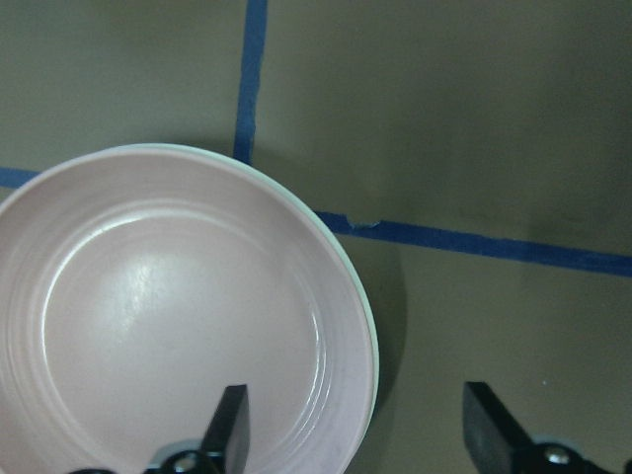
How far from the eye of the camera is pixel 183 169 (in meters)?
0.204

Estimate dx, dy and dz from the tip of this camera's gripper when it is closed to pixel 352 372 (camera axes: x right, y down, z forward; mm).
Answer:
(3, 6, 58)

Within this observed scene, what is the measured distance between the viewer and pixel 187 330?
9.42 inches

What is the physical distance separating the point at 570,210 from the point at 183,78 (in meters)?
0.195

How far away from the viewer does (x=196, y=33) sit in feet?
0.708

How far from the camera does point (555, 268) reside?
221 mm

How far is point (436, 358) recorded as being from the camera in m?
0.236

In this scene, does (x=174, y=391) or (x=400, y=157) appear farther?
(x=174, y=391)

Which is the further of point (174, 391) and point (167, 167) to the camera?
point (174, 391)

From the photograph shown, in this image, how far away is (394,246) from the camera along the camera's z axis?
22.6 cm

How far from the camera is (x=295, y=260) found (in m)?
0.216

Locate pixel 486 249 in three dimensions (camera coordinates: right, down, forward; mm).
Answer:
(81, 5, 222)

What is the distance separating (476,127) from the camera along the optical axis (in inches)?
8.34

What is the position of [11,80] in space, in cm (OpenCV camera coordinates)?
(-15.5, -8.0, 22.9)

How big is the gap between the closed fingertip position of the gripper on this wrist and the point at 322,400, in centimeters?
7.8

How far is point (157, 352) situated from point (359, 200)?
0.133 metres

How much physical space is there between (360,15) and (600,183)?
5.30 inches

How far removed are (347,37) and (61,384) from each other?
0.764ft

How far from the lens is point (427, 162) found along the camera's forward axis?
0.217 m

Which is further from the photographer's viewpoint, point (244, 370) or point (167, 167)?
point (244, 370)

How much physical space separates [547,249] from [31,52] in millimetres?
270

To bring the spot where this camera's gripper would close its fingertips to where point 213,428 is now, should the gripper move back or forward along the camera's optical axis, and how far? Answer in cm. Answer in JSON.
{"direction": "back", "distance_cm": 3.7}

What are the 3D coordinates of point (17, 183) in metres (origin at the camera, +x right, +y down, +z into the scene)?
(-0.158, -0.029, 0.240)

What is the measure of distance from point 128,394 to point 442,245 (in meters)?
0.185

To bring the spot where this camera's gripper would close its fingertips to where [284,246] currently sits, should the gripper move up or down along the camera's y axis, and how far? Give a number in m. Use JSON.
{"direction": "up", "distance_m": 0.054}
